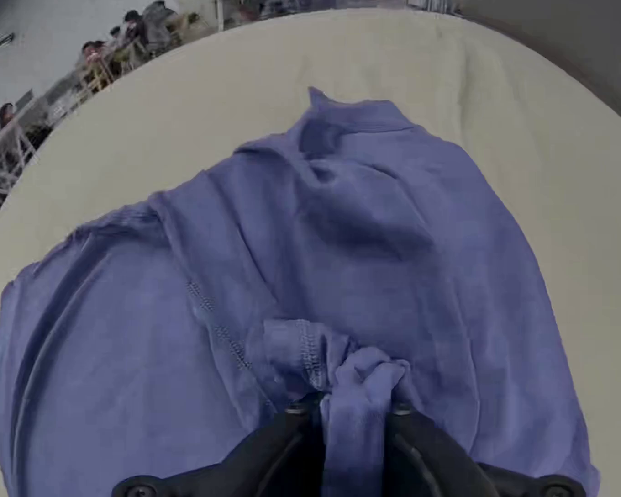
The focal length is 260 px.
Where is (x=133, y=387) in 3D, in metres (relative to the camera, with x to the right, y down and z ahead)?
(-0.092, 0.064, 0.099)

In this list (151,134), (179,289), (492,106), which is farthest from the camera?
(151,134)

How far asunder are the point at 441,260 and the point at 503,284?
0.033 metres

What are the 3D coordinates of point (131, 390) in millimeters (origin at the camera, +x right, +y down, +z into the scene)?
(-94, 66, 98)

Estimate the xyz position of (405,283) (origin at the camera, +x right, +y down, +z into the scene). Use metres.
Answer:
(0.038, 0.014, 0.099)

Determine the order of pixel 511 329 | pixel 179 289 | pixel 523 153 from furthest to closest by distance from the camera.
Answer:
pixel 523 153 → pixel 179 289 → pixel 511 329

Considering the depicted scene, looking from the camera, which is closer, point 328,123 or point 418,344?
point 418,344

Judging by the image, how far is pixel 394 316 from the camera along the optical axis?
9.6 centimetres

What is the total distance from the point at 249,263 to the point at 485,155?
18.2 cm

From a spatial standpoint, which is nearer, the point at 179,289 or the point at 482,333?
the point at 482,333

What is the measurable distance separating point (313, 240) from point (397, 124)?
8.4 cm

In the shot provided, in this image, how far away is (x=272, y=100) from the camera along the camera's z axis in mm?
242

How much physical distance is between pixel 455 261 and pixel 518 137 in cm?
18.2

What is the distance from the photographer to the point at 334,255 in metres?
0.108

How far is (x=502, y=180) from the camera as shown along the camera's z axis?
145mm

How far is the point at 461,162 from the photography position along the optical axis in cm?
11.3

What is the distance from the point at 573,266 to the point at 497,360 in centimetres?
9.7

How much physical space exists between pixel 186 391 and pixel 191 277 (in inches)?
2.01

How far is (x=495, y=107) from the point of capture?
200 millimetres

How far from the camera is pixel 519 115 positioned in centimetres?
19.2

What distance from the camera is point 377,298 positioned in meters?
0.099

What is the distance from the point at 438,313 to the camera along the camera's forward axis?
9.2cm

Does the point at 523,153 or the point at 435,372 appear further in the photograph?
the point at 523,153
